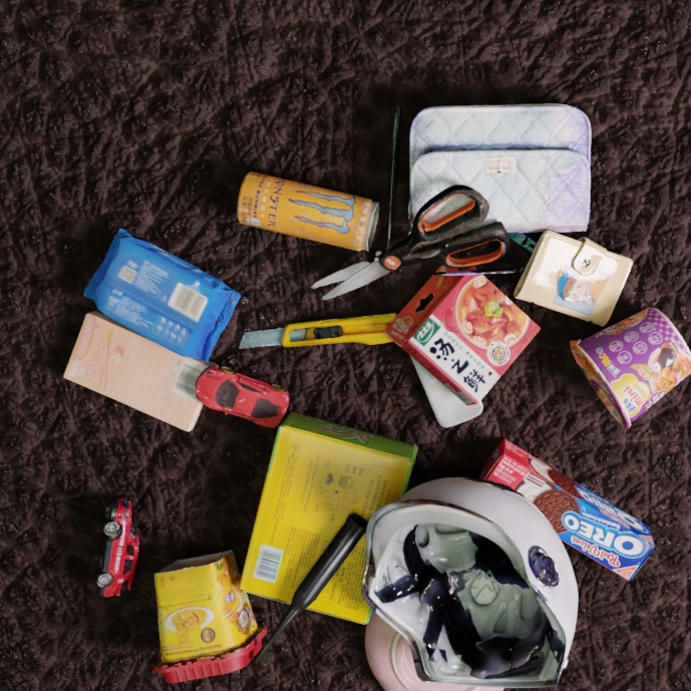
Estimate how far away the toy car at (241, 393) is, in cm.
104.7
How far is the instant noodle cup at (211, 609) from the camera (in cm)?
107.8
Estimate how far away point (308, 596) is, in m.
1.02
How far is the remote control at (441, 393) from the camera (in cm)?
104.4
